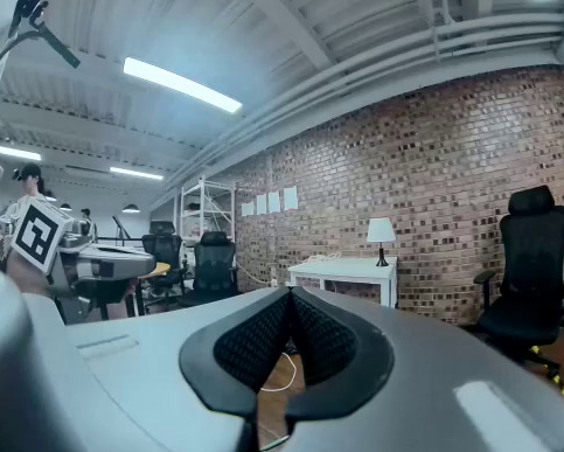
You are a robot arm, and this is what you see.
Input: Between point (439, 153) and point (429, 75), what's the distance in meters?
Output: That's roughly 0.89 m.
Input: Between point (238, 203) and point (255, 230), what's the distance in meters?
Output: That's roughly 0.63 m.
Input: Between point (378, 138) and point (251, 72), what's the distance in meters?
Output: That's roughly 1.69 m.
